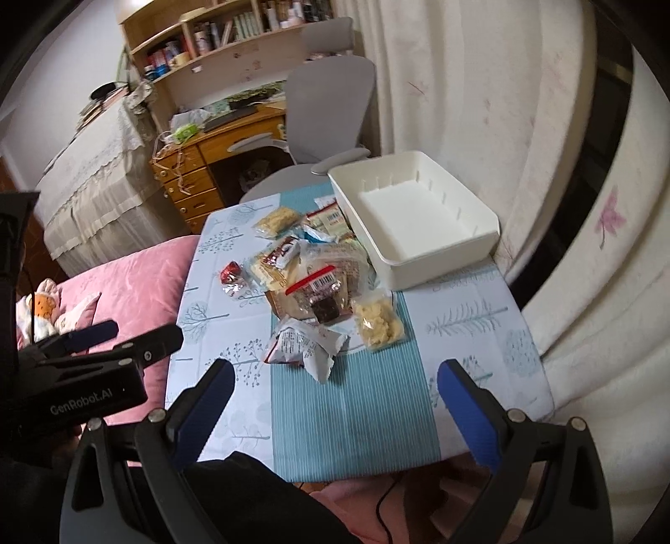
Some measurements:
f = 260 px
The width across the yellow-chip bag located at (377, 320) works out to 7 centimeters.
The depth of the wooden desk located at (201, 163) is 115 centimeters.
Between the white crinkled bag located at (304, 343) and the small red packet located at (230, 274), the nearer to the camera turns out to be the white crinkled bag.
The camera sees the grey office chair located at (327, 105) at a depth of 81 centimeters.
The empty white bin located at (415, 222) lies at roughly 53 centimeters from the camera.
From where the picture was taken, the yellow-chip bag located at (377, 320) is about 37 centimeters away.
